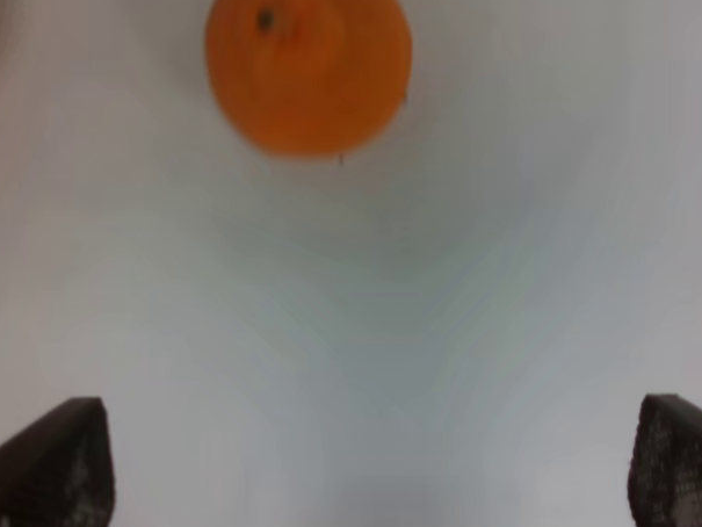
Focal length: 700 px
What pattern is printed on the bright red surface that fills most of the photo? The surface is pale grey, not bright red, and no printed pattern is visible.
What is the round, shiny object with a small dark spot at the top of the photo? It is a rounded orange-coloured object that resembles an orange fruit.
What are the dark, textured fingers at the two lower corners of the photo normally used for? Gripping and holding objects.
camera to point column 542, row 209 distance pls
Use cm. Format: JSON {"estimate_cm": 32.6}
